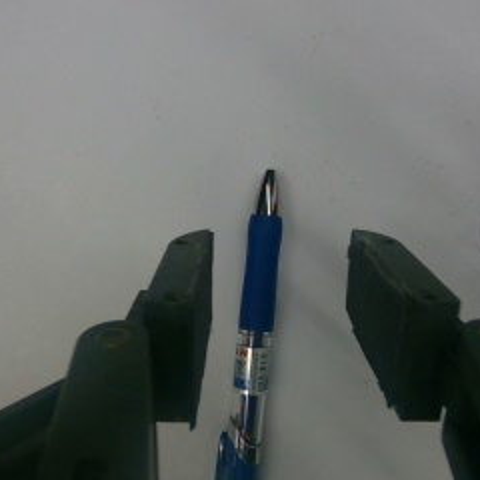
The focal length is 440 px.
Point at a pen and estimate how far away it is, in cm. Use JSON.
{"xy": [239, 449], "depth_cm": 14.8}
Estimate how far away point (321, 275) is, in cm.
15.2
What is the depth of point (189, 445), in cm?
15.4
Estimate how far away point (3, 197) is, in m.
0.170
